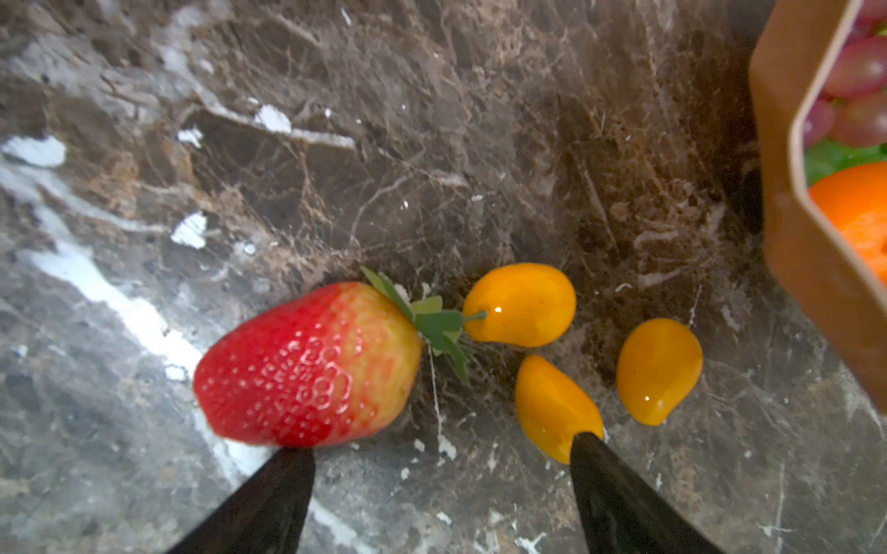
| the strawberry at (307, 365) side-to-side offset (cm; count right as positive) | -3.2 |
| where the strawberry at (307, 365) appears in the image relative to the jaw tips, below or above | above |
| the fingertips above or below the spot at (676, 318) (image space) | below |
